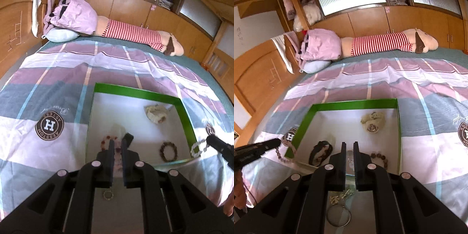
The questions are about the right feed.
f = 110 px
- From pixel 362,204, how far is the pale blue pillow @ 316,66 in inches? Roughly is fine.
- Close to 36in.
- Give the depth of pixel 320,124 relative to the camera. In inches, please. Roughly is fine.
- About 16in.
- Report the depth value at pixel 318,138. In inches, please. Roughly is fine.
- Approximately 14in.
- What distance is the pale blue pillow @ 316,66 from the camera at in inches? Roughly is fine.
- The camera is 32in from the pale blue pillow @ 316,66.
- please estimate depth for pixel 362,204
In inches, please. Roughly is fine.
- That's 7in.
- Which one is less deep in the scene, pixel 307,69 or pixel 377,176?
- Pixel 377,176 is closer to the camera.
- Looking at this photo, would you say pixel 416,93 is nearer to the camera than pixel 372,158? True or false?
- False.
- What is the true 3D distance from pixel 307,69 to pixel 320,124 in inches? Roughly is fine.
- Looks like 27in.
